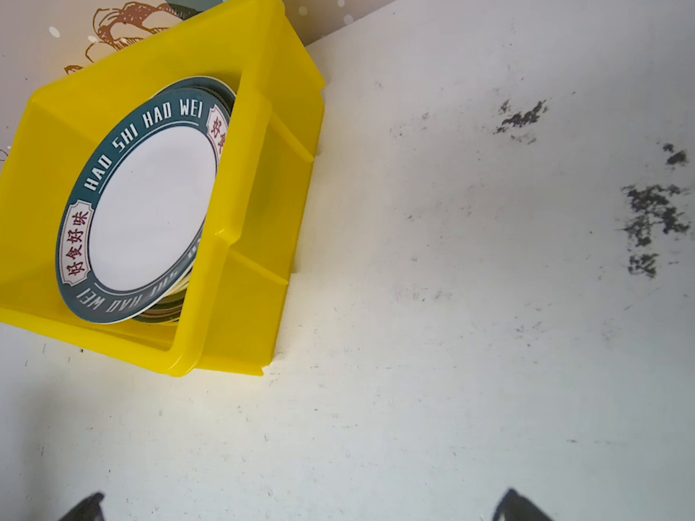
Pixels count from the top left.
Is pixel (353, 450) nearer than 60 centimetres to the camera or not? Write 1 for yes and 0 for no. 1
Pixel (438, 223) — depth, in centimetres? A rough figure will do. 27 centimetres.
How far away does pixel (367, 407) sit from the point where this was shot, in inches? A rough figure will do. 10 inches.
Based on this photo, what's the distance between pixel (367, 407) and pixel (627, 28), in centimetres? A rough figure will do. 26 centimetres.
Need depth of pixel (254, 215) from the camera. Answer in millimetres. 263 millimetres.
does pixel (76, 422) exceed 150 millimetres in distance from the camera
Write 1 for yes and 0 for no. 1
